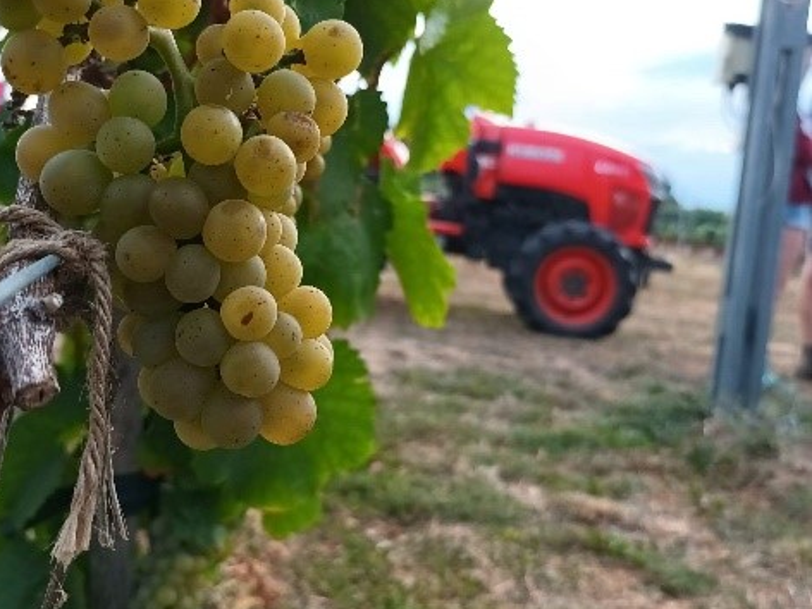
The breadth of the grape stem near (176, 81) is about 0.4 cm.
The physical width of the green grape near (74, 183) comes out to 1.4 cm.
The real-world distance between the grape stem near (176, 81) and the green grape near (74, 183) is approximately 3.3 cm.
